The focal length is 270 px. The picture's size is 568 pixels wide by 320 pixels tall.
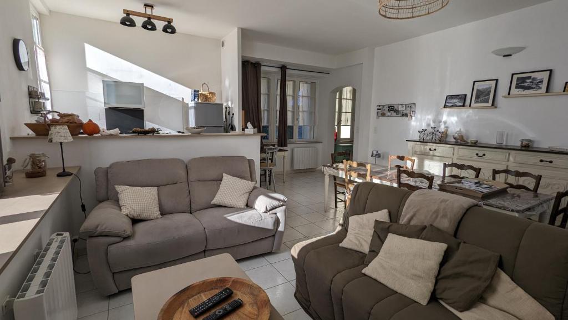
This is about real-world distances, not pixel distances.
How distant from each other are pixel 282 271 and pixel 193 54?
4.60m

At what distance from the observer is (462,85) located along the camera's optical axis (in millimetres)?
4367

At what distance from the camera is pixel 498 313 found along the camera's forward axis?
1292 mm

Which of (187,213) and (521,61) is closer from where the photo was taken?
(187,213)

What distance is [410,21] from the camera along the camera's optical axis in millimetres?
4207

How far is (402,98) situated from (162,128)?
467 centimetres

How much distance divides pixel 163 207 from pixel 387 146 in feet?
14.7

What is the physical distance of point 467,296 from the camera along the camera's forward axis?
4.39ft

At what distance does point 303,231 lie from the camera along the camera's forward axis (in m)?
3.39

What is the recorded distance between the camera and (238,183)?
118 inches

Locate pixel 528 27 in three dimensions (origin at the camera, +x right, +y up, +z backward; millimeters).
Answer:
(3362, 1820, -3674)

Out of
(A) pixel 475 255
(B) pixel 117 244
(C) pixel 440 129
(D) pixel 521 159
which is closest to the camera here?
(A) pixel 475 255

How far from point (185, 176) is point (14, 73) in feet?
5.97

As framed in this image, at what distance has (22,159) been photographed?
2.53m

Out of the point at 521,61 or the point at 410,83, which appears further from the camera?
the point at 410,83

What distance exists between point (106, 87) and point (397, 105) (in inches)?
206

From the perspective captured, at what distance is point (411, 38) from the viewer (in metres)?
5.02

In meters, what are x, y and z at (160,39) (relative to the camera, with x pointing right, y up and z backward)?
(-2.32, 2.26, -4.99)

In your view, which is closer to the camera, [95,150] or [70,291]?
[70,291]

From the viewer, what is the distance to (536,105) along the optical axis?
12.0ft

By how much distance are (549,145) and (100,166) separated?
5530mm

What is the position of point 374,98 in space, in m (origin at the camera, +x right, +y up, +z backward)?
(1.96, 1.34, -5.77)

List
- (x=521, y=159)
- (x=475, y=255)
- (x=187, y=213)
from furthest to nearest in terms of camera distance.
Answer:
(x=521, y=159), (x=187, y=213), (x=475, y=255)
